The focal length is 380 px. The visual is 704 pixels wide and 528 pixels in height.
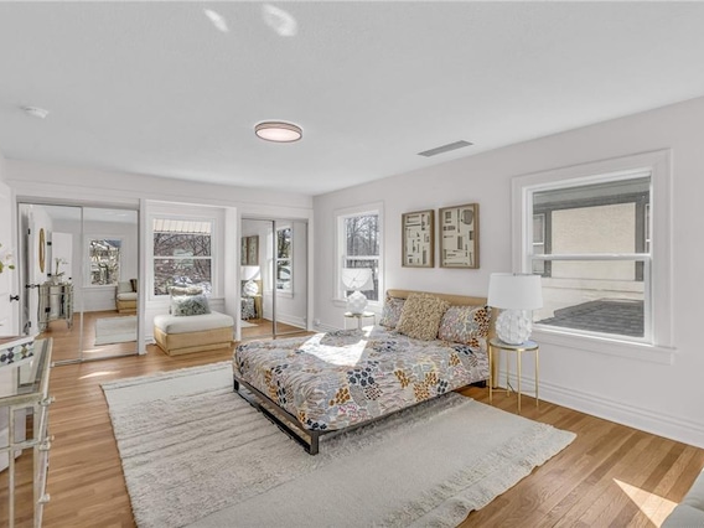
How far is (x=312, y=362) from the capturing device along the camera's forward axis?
304 cm

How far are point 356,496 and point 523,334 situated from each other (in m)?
2.04

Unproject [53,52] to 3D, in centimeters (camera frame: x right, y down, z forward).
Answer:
(-163, -116, 214)

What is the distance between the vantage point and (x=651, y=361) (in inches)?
112

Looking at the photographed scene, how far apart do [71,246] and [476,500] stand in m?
5.27

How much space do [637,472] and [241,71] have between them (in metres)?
3.44

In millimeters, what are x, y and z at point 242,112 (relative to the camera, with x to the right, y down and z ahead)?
(-843, -1171, 2967)

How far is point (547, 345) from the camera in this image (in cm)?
353

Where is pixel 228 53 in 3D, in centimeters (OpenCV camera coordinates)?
(-68, -116, 212)

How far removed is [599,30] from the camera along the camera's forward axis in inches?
73.1

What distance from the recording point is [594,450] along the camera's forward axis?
2560 mm

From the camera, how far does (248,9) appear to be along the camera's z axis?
174 cm

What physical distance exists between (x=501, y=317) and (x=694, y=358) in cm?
135

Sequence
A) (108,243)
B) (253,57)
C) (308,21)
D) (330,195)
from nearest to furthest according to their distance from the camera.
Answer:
(308,21), (253,57), (108,243), (330,195)

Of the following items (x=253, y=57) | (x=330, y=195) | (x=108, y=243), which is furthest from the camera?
(x=330, y=195)

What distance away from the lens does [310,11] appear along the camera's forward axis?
174 cm

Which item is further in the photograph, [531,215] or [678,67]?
[531,215]

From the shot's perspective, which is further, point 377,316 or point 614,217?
point 377,316

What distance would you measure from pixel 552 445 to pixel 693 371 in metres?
1.17

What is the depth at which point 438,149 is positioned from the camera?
3943 mm

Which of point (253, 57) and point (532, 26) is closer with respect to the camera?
point (532, 26)

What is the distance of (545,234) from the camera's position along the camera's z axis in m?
3.63

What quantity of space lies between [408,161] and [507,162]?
113cm
